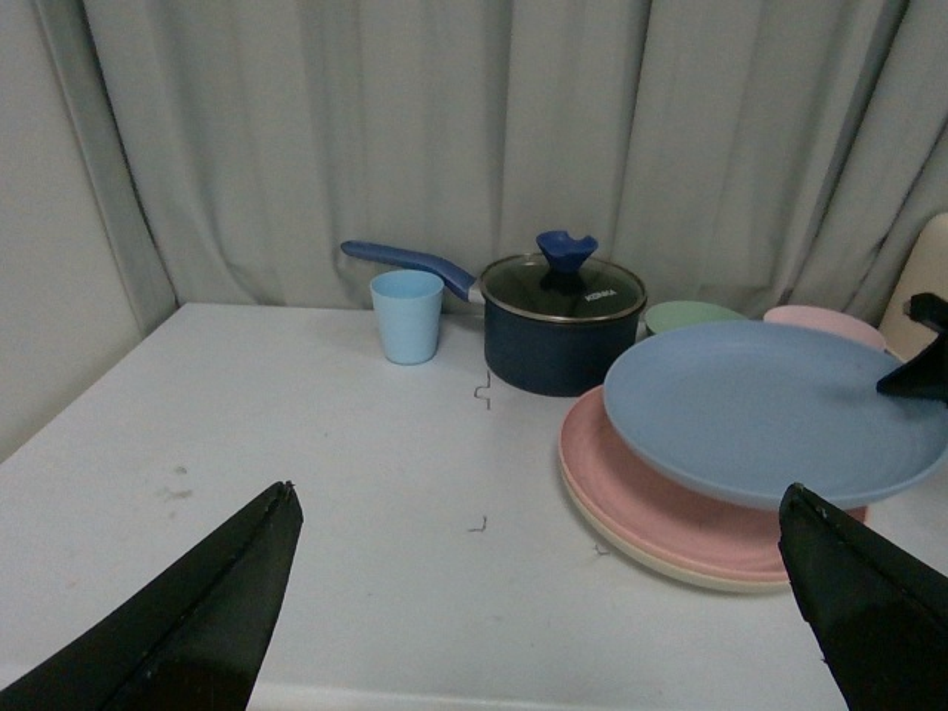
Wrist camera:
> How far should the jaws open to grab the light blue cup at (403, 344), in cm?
6
